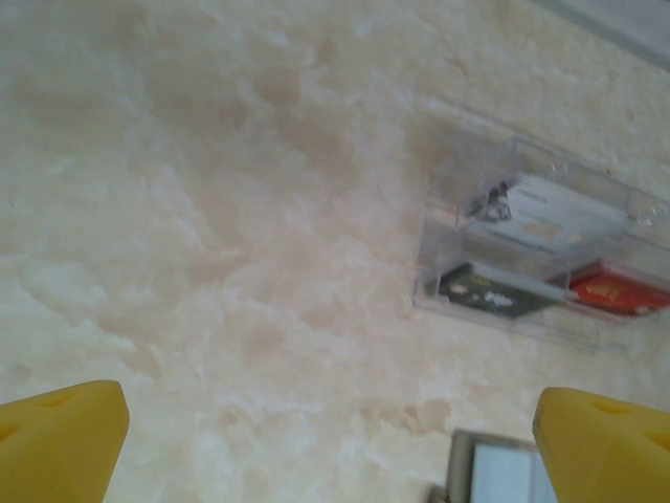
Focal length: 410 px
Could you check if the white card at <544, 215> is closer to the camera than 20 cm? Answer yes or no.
No

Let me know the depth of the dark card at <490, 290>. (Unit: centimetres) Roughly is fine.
30

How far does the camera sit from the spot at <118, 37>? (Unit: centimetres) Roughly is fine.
28

